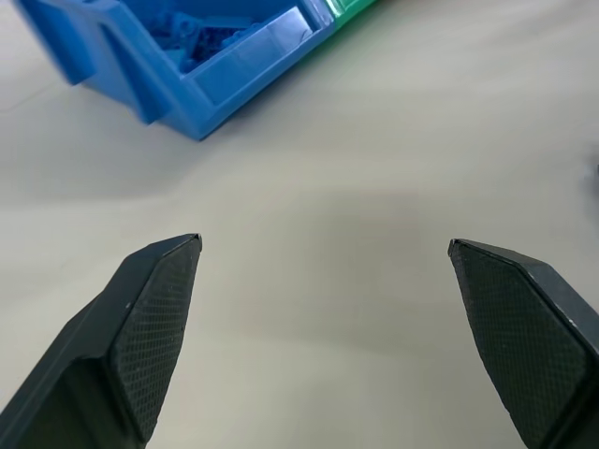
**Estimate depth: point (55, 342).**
2.3 inches.

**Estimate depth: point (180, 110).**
7.5 inches.

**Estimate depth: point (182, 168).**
8.3 inches.

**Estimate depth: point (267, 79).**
8.1 inches.

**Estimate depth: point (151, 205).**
7.7 inches.

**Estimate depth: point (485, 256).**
3.3 inches.

